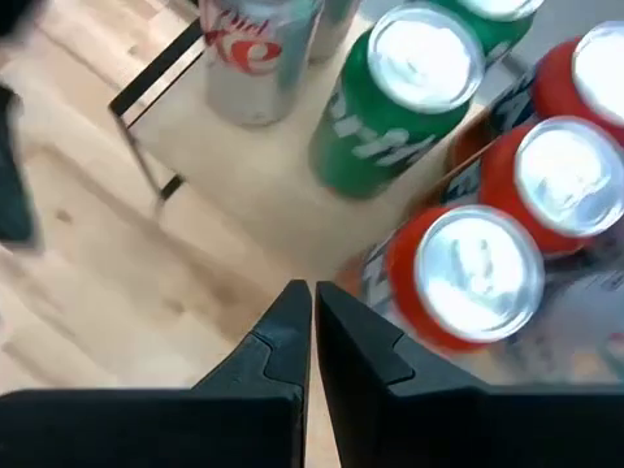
To separate the Diet Coke can at [259, 31] from the red can at [605, 79] by inserting the gripper between them, on which side of the red can at [605, 79] does it enter in the image, left or right?

left

On a centred gripper, which side is a bumper pad against the red can at [605, 79] least needed, left or right?

left

On the horizontal interval spanning the centers of the Diet Coke can at [259, 31] and the green Sprite can at [415, 65], which end, right or left, is the green Sprite can at [415, 65] at?

right

If the robot grabbed at the view's centre and missed the green Sprite can at [415, 65], on which side of the green Sprite can at [415, 65] did that attempt land, left or right?

left

